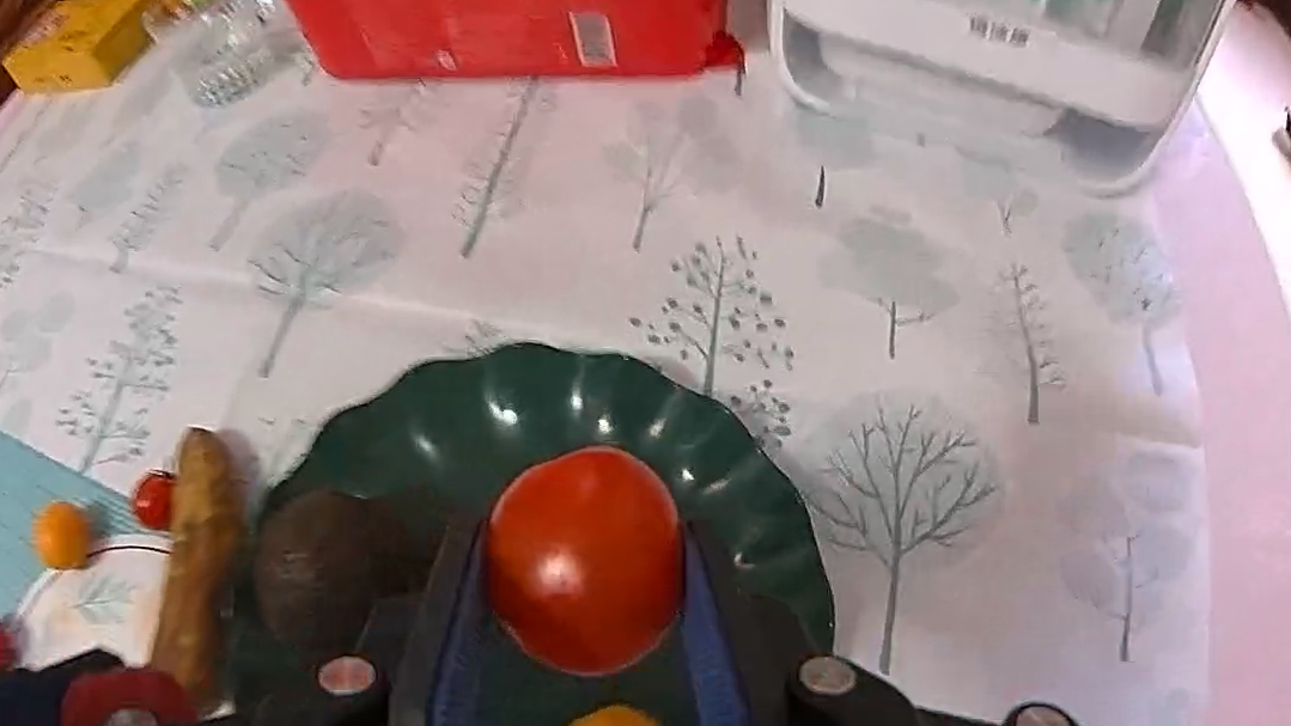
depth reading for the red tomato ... 10 cm
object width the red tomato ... 3 cm
